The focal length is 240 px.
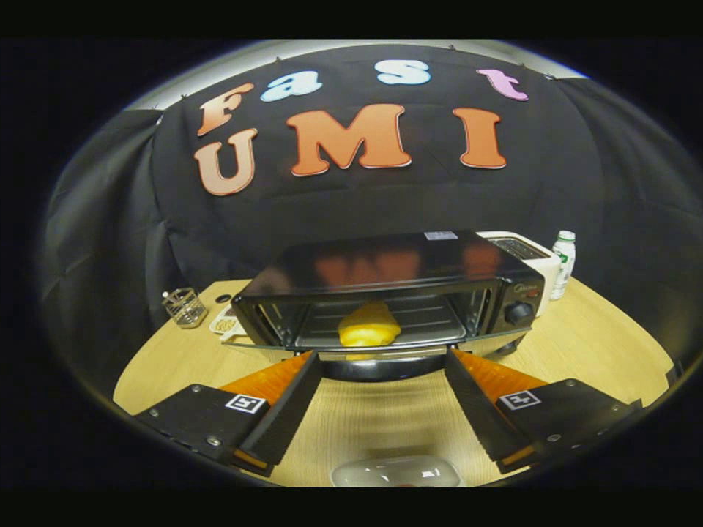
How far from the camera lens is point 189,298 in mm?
570

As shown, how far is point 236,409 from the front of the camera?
6.6cm

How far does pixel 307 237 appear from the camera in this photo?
32.89 inches

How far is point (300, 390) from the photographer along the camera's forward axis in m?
0.105

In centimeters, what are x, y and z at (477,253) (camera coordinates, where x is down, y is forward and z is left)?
(-1.6, 28.2, -16.4)

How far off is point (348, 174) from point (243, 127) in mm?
454

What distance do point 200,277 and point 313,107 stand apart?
0.966m

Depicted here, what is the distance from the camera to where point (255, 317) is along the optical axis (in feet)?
0.891

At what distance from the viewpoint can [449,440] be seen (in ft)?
0.582

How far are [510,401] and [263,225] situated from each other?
0.897m

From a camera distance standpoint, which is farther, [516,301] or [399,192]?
[399,192]

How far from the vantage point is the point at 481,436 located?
0.207 ft

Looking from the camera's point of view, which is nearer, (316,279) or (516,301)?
(516,301)

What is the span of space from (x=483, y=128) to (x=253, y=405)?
2.869 feet

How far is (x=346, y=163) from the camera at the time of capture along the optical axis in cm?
69.3

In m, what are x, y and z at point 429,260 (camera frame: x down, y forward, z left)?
(-0.004, 0.278, -0.094)

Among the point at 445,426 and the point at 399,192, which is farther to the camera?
the point at 399,192
